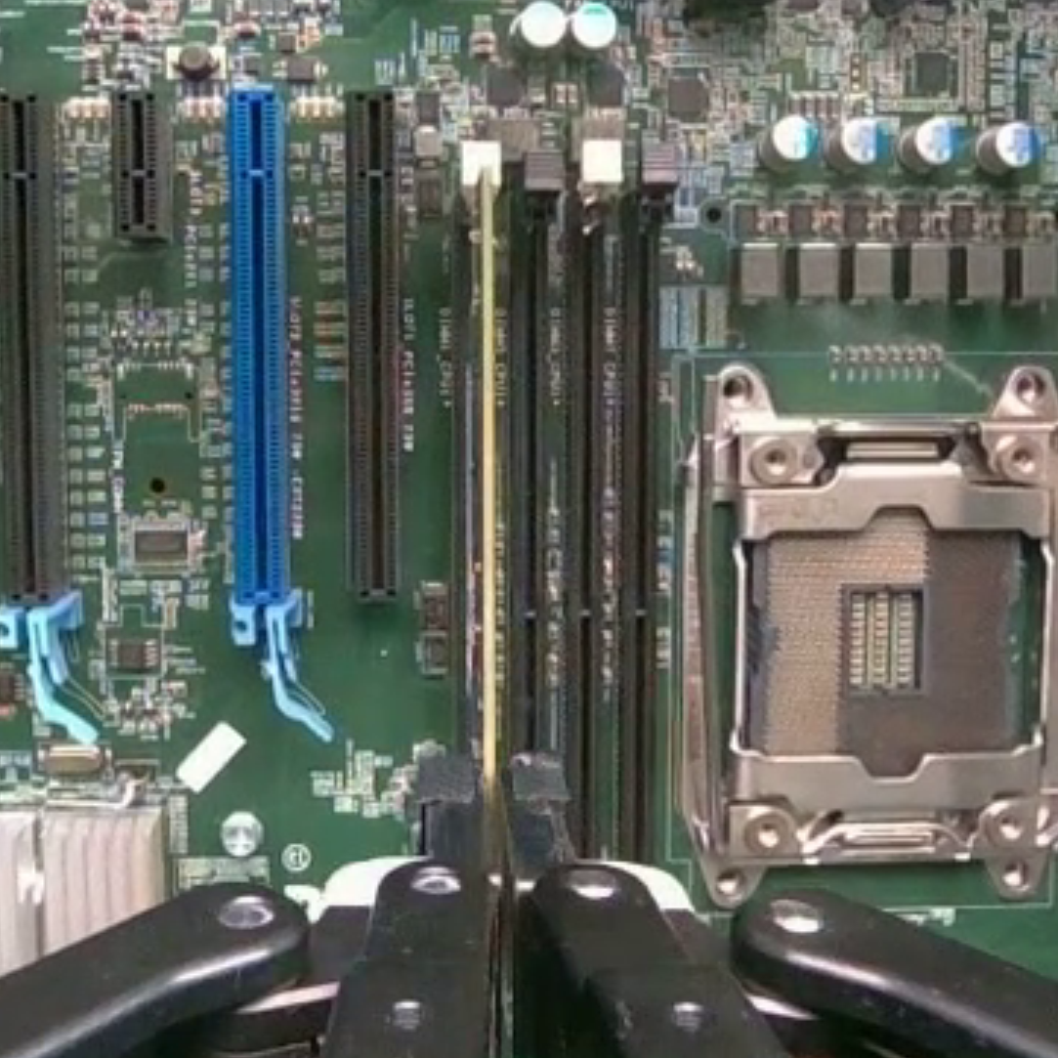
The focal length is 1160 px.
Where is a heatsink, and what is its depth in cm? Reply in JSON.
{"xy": [13, 889], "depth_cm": 20.6}
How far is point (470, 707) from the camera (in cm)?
21.6
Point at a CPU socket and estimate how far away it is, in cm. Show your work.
Location: (877, 584)
Edge pixels: (877, 419), (881, 861)
Span in pixels = √((881 - 877)² + (861 - 419)²) = 442 px
Actual span ≈ 8.4 cm
Depth = focal length × actual span / span in pixels = 1160 × 8.4 / 442 = 22.0 cm
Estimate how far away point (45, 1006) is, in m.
0.09
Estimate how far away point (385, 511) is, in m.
0.21
